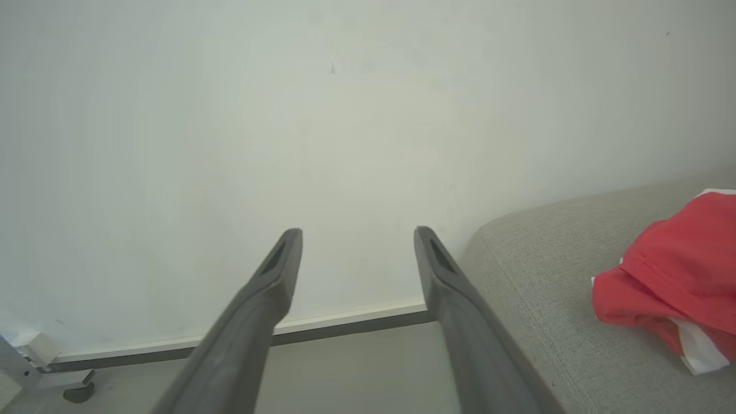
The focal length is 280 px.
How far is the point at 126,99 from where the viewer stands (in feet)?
1.491

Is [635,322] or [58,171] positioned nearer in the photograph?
[635,322]

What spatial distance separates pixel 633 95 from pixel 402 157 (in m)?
0.382

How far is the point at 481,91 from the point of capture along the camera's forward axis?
0.442 metres

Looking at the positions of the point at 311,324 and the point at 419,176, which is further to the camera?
the point at 311,324

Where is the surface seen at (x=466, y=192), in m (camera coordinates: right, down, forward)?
(0.180, -0.067, 0.519)

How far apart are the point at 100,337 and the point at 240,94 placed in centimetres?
74.4

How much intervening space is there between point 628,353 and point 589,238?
5.94 inches

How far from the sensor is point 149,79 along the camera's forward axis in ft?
1.445

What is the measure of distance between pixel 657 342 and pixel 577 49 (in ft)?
1.383

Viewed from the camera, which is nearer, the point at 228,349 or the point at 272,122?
the point at 228,349

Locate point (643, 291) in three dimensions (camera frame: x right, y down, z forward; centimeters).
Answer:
(19.7, 4.5, 19.5)

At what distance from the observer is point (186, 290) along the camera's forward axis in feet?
2.068

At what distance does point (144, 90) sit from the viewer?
1.471 ft

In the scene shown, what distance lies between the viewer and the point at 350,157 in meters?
0.493

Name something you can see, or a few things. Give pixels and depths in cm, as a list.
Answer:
- caster [78, 394]: 65.9 cm

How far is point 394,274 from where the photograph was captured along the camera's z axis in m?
0.605

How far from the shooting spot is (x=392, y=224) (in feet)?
1.808
